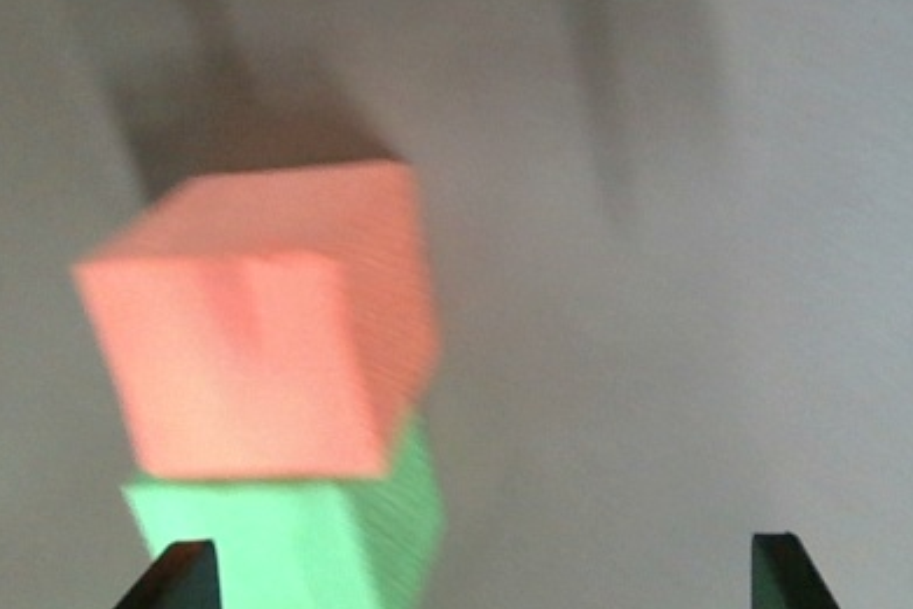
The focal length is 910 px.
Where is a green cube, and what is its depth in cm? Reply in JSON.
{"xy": [325, 556], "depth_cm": 23.1}
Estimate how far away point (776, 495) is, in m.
0.270
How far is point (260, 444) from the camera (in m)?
0.217
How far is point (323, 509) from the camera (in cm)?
22.6
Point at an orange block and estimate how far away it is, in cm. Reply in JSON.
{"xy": [258, 309], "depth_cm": 20.1}
